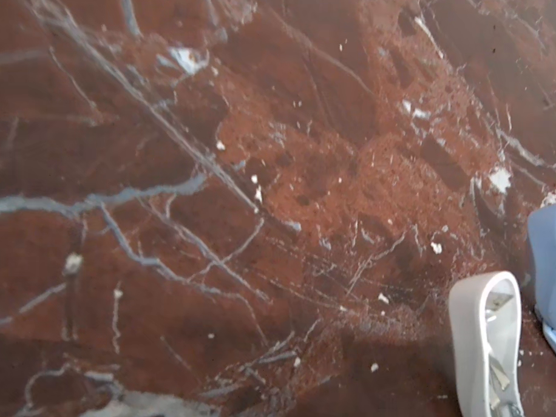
Work out how far the spot at (85, 329) is from the camera's viewpoint.
11.4 cm
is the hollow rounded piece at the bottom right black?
No, it's white.
In this image, which is closer: the spot at (451, 237) or the counter at (153, 140)?
the counter at (153, 140)
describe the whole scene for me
The view is mostly a reddish-brown, marble-look surface with grey and white veins, and small pale crumbs are scattered over it. A white, rounded, hollow-looking piece sticks up at the bottom right. Part of a smooth blue object shows at the right edge.
Between the spot at (451, 237) and the counter at (153, 140), how far is it?
13.2 cm
I want to know how far the spot at (188, 278) is from the camera.
13.0 cm
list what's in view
A veined reddish-brown surface, scattered pale crumbs, a white rounded hollow piece and part of a blue object.
